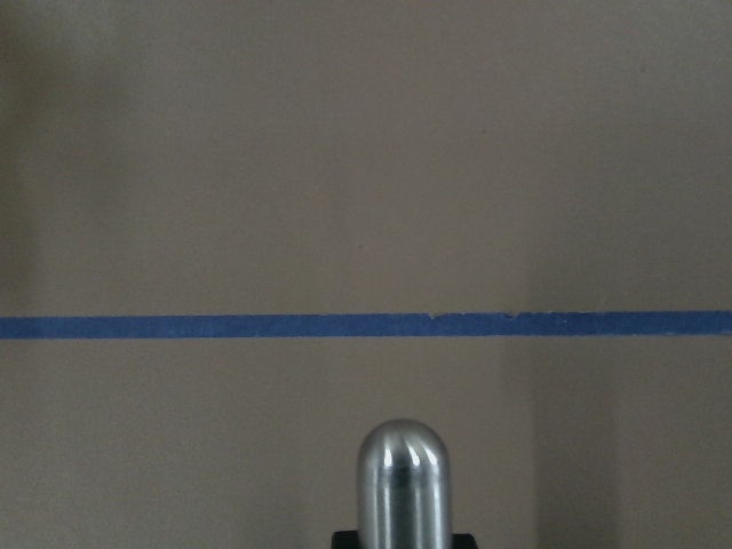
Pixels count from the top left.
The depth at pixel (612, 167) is eight inches.
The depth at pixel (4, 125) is nine inches.
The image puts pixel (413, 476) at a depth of six inches.
